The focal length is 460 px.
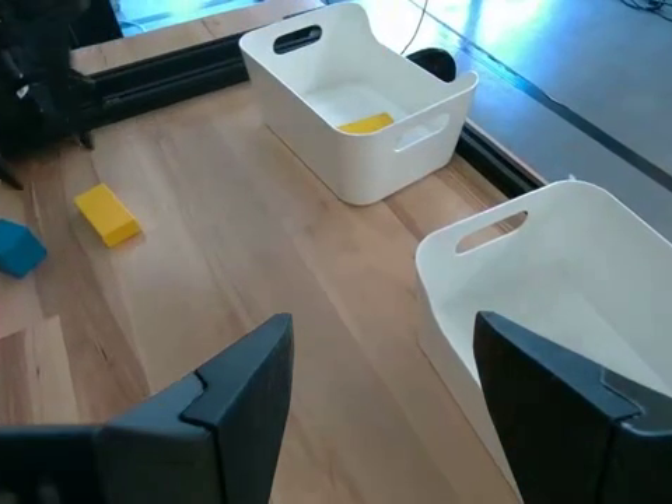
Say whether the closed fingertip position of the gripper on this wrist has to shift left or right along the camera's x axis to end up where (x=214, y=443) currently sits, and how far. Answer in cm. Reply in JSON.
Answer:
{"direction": "left", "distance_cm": 2.9}

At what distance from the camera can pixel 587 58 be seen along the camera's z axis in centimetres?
218.7

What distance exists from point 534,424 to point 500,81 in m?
2.29

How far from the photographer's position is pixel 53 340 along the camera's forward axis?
12.75 inches

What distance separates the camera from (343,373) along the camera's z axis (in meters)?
0.30

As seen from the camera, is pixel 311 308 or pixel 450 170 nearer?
pixel 311 308

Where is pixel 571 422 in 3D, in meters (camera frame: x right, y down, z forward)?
(0.035, 0.026, 0.067)

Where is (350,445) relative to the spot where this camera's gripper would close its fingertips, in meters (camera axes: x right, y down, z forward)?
(-0.004, 0.099, 0.165)

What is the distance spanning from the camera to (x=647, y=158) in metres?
1.71

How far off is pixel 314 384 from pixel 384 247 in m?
0.13

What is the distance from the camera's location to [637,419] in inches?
2.28

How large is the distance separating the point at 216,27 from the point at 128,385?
498 millimetres

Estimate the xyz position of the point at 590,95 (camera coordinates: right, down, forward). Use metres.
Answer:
(1.132, -0.695, 1.982)

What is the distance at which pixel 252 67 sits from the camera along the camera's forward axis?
41.9 cm

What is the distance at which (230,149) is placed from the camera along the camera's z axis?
0.45m

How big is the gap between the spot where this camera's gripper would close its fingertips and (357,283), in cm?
23.9

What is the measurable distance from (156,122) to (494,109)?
177.0 centimetres

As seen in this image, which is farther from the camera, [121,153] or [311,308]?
[121,153]

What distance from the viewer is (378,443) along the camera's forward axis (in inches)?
10.80

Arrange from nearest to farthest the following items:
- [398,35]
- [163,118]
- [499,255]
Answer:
[499,255], [163,118], [398,35]

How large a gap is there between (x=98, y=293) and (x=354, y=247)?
0.657 feet

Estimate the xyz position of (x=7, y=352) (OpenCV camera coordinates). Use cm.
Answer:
(-22.9, 7.0, 31.9)

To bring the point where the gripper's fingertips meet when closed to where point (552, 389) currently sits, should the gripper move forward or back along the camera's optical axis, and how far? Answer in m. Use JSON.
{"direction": "back", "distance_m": 0.037}

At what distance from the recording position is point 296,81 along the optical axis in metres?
0.49

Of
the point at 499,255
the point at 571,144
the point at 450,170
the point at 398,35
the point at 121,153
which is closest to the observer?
the point at 499,255

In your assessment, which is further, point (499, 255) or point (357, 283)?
point (357, 283)

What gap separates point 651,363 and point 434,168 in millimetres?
227
